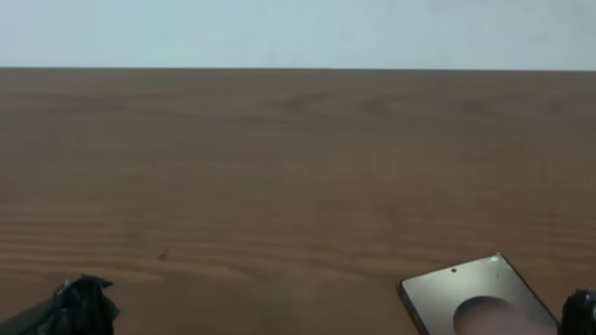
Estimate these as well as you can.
**Please give the three-axis offset from the jaws to the phone. Roughly is fine. Tell me briefly.**
9 centimeters right, 15 centimeters down and 14 centimeters forward in the hand's frame.

